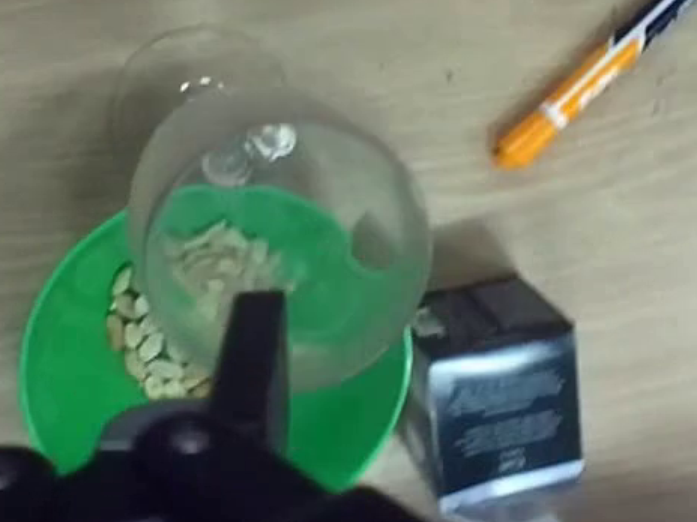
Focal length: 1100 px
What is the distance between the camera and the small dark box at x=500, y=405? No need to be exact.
48 cm
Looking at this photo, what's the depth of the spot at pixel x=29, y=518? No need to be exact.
10 cm
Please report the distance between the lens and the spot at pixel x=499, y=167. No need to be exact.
52 cm
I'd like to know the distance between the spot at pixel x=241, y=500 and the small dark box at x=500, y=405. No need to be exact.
39 cm
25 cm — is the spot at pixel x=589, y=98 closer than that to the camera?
Nope
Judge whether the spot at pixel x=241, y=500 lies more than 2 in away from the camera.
Yep
